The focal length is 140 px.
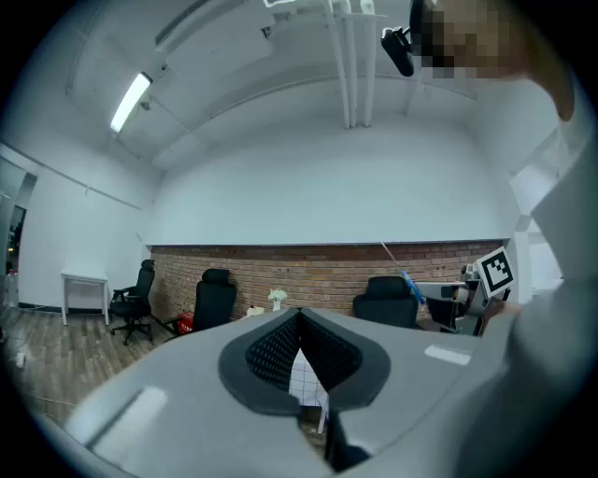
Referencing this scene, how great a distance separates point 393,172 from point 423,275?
3.220 ft

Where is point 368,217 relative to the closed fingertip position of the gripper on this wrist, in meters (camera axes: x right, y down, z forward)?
(0.576, -0.224, 0.975)

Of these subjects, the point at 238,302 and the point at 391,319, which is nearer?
the point at 391,319

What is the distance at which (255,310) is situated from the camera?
1.096 metres

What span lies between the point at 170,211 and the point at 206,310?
1855 millimetres

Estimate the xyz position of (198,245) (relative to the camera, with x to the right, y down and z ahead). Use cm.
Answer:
(-123.5, 9.3, 154.2)

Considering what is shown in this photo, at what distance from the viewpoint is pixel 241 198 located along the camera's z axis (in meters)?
1.482

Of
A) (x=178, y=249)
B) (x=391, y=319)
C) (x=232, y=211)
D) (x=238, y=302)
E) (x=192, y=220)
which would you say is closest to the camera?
(x=391, y=319)

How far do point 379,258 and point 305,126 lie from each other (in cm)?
176.4

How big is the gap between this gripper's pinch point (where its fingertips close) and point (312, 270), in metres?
1.165

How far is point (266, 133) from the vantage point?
5.506 feet

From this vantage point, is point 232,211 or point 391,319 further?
point 232,211

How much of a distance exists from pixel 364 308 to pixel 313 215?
86.9 centimetres

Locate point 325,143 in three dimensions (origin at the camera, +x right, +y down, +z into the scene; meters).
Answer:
(0.307, -1.048, 1.374)

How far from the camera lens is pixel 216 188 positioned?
65.31 inches

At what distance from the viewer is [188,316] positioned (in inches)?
51.73

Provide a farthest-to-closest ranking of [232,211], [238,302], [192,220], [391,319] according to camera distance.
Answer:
[192,220] > [232,211] > [238,302] > [391,319]

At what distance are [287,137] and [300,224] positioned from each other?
1.193 metres

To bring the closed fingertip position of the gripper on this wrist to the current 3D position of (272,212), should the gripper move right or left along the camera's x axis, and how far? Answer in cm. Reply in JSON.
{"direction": "left", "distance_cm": 25.3}

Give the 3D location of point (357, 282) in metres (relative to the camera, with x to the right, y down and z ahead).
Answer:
(0.506, 0.382, 1.116)

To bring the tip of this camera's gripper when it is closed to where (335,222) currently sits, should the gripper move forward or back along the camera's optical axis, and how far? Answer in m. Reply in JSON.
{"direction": "forward", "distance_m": 1.038}

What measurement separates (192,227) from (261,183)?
3.694 feet

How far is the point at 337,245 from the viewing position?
114.1 centimetres

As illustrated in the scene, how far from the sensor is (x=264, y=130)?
1709mm

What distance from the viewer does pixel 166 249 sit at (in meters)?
1.953

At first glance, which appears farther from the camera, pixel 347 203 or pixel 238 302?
pixel 238 302

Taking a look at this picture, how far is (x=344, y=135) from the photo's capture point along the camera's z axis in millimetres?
1339
